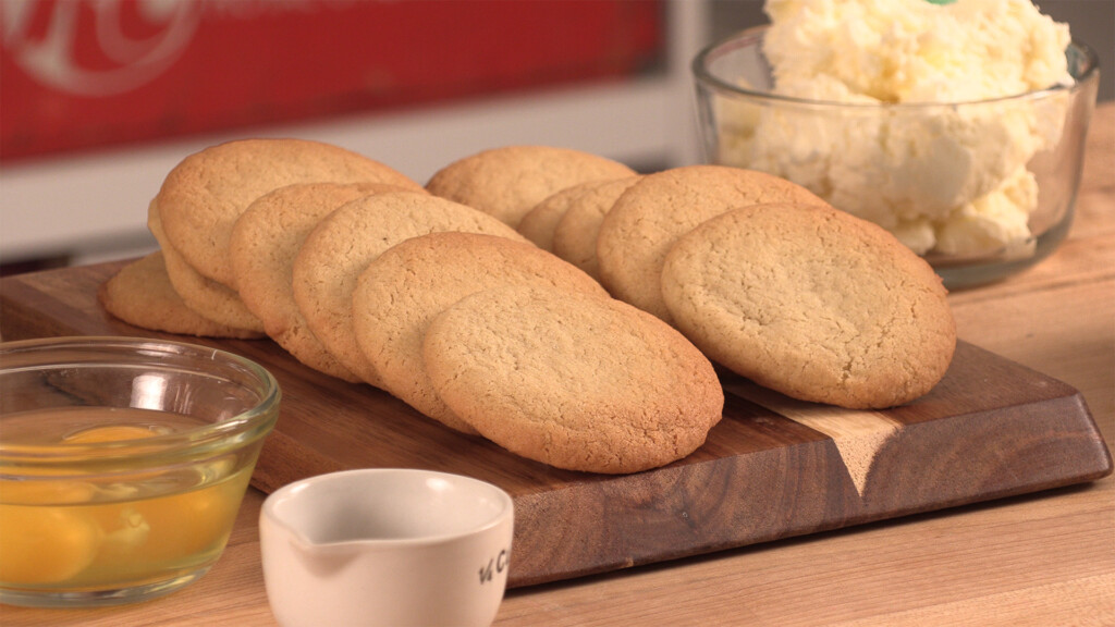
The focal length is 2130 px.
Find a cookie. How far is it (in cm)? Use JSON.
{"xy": [572, 379], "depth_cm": 56.4}
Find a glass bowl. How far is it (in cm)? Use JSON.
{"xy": [914, 158], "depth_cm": 71.8}
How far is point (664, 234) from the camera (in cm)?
64.3
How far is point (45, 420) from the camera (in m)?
0.56
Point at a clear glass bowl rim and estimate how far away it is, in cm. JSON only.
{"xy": [779, 98], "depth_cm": 73.0}
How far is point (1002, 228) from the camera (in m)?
0.74
